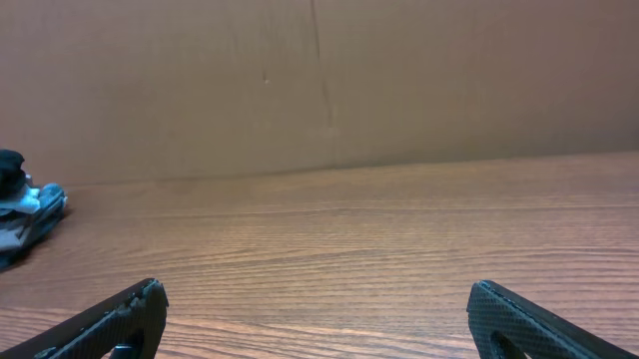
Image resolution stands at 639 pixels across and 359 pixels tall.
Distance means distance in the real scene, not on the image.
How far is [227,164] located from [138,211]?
194 mm

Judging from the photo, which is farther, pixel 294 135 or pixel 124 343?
pixel 294 135

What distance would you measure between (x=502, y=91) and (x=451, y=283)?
0.366m

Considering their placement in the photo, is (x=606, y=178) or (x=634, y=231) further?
(x=606, y=178)

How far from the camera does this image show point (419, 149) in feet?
2.012

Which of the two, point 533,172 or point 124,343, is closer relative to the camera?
point 124,343

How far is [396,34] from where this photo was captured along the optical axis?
1.663 ft

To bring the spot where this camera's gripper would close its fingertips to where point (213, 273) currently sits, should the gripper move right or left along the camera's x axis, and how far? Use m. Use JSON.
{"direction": "left", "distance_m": 0.133}

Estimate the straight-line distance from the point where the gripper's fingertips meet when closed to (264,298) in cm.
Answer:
29.1

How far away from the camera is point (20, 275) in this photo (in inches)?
18.98

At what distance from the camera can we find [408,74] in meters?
0.540

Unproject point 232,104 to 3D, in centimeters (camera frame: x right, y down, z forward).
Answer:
(-15.9, -13.9, 61.0)

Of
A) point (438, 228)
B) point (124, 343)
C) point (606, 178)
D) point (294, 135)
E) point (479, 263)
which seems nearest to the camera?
point (124, 343)

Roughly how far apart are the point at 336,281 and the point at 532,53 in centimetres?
46.2

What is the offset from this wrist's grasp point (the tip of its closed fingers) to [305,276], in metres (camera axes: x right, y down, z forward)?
(-0.014, 0.082, 0.289)

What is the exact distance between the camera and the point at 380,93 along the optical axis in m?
0.563

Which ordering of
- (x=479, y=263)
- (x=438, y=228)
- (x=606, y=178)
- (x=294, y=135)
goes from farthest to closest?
(x=294, y=135) > (x=606, y=178) > (x=438, y=228) > (x=479, y=263)

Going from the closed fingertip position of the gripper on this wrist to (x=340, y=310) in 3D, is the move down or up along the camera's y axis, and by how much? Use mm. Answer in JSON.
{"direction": "down", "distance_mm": 101}

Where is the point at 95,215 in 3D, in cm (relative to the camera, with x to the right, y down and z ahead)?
(-43.7, 7.5, 63.5)

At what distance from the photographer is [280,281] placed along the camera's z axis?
38.3 centimetres

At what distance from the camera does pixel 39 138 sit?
2.430ft

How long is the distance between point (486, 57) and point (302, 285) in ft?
1.473

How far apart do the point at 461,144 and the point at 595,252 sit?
29.3 centimetres

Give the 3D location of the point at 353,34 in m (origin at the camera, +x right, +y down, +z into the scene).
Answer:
(0.059, -0.228, 0.513)

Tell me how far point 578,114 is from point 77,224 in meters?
0.925

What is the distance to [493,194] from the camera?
1.562 ft

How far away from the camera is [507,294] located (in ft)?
0.261
